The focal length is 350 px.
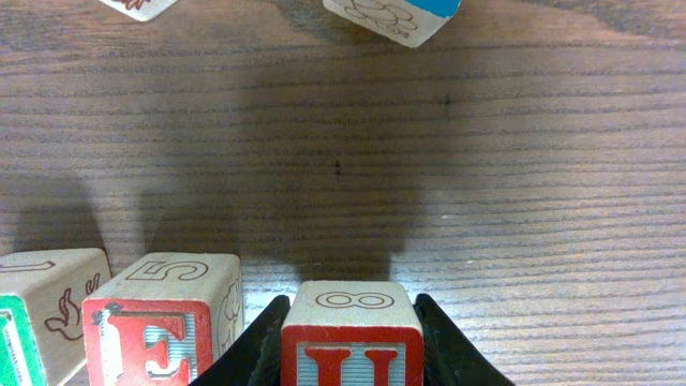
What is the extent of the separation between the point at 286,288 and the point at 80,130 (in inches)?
3.07

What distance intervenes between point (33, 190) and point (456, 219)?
5.12 inches

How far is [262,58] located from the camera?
0.099 m

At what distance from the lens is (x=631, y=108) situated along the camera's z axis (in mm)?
107

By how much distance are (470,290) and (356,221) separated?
4.5 centimetres

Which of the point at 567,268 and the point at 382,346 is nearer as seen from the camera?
the point at 382,346

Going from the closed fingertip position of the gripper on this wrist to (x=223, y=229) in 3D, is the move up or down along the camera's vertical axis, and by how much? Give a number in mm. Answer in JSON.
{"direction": "up", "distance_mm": 22}

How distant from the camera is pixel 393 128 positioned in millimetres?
105

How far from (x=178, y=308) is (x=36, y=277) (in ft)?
0.131

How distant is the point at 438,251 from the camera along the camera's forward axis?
0.113m

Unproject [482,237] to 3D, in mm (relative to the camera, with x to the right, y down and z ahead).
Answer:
(45, 14, 113)

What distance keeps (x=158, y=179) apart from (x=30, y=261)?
4.2 cm

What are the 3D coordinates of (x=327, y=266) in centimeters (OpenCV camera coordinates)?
(-0.6, 2.4, 11.3)

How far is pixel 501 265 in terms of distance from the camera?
0.115 meters

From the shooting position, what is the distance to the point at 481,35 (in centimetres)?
10.1

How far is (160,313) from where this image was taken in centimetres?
8.2

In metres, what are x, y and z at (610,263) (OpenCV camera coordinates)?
(0.090, 0.024, 0.117)

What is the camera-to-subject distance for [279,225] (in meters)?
0.109

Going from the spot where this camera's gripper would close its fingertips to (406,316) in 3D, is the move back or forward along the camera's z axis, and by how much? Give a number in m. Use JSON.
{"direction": "back", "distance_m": 0.019}

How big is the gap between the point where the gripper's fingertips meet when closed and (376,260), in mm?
24

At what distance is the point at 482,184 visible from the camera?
11.0 centimetres

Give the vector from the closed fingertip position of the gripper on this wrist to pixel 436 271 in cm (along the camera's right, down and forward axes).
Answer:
(3.1, -0.8, 2.0)

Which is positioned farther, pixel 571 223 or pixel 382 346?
pixel 571 223

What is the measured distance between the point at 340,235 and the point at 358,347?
4.4cm
